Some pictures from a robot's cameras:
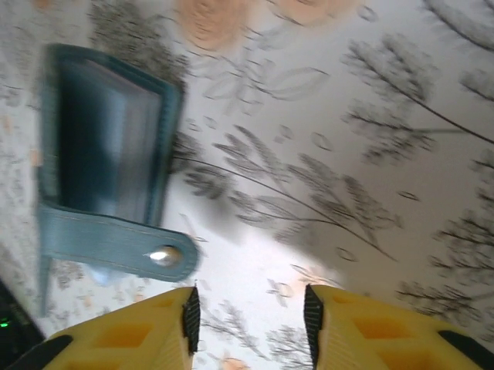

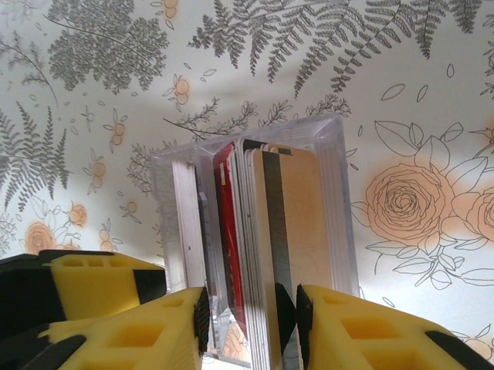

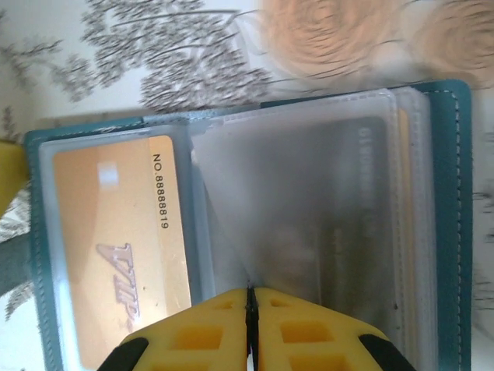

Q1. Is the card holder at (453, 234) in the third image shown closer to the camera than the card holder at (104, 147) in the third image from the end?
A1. yep

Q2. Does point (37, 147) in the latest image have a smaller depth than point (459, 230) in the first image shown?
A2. nope

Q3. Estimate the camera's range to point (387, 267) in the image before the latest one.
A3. approximately 16 centimeters

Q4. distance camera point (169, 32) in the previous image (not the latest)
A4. approximately 20 centimeters

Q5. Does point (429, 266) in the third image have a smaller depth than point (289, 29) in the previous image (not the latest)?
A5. yep

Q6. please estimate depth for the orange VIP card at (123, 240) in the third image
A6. approximately 11 centimeters

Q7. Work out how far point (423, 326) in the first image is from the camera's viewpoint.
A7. approximately 6 centimeters

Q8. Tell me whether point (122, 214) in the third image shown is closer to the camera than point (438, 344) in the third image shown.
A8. nope

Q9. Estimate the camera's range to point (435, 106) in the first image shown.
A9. approximately 8 centimeters

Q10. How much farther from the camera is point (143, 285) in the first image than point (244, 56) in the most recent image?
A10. 7 centimeters

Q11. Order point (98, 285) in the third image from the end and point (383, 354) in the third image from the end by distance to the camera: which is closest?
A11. point (383, 354) in the third image from the end

